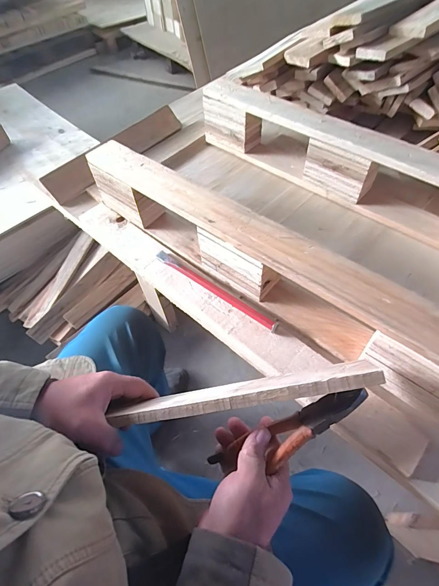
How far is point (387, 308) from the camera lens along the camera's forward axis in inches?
13.82

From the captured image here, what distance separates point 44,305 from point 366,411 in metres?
1.018

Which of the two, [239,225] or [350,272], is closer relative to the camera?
[350,272]

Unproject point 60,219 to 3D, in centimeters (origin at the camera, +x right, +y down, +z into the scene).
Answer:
(-60.6, -28.0, 122.0)

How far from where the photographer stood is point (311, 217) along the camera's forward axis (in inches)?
24.03

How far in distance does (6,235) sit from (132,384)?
108.3 centimetres

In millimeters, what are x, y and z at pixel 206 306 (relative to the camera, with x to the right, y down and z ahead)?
(-21, 21, 489)

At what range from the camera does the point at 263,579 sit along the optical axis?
0.884ft

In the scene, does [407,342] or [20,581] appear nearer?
[20,581]

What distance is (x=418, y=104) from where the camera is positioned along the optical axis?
0.644 meters

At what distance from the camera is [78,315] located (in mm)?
1037

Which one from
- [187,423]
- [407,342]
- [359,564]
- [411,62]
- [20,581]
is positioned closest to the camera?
[20,581]

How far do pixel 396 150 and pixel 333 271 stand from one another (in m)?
0.297

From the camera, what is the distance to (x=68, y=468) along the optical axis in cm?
23.9

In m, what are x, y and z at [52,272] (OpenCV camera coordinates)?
(-0.640, -0.079, 1.225)

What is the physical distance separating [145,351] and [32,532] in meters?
0.425

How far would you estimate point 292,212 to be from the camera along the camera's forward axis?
62.6cm

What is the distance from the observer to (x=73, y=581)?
7.31 inches

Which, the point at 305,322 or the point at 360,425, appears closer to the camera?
the point at 360,425

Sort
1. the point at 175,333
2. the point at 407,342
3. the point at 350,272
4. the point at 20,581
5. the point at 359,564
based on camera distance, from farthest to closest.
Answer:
the point at 175,333 → the point at 359,564 → the point at 350,272 → the point at 407,342 → the point at 20,581

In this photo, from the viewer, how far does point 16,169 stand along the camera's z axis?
136.7 centimetres

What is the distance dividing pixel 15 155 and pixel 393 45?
1522mm

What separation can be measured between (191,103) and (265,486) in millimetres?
986
